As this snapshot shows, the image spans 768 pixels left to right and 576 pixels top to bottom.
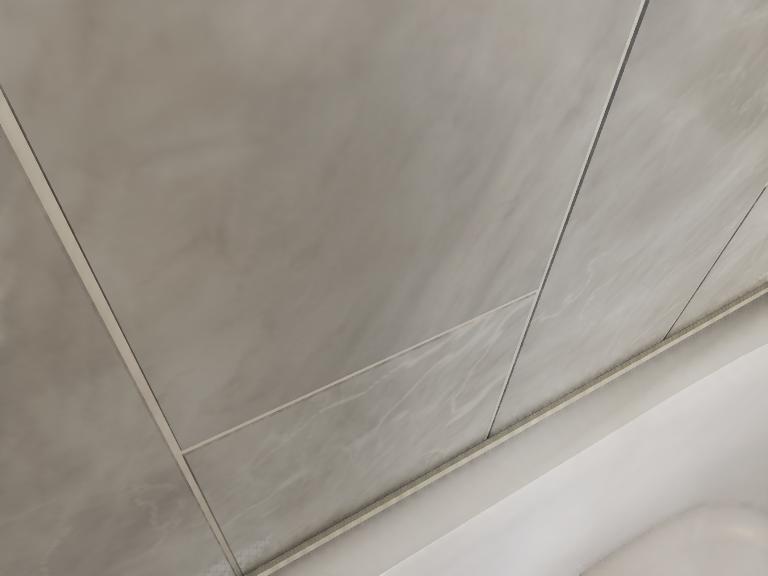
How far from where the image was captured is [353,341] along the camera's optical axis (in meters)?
0.318

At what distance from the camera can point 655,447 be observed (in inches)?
25.60

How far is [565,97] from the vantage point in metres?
0.269

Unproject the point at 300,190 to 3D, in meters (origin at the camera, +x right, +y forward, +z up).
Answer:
(-0.033, 0.224, 0.039)

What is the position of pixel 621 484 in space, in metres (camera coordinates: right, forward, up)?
(0.283, 0.675, -0.234)

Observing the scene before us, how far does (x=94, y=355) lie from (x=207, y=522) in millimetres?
195

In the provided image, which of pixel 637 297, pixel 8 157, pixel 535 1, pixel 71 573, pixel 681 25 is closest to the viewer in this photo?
pixel 8 157

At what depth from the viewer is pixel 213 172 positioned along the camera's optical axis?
0.199 metres

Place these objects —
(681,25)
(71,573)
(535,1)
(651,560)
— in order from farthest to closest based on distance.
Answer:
(651,560) > (71,573) > (681,25) > (535,1)

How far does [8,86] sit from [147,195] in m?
0.051

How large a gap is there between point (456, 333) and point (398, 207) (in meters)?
0.139

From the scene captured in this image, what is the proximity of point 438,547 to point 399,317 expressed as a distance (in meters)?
0.275

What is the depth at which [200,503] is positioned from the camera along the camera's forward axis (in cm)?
35.4

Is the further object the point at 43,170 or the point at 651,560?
the point at 651,560

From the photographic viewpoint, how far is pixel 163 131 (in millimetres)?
179

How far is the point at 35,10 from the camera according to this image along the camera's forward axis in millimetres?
142

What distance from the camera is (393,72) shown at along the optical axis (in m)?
0.209

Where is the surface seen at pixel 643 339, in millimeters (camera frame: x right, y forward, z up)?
(279, 610, -55)

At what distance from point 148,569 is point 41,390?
0.691ft

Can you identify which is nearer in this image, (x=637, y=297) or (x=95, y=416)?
(x=95, y=416)

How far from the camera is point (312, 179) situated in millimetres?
224

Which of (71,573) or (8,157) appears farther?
(71,573)

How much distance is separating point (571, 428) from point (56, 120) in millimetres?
537
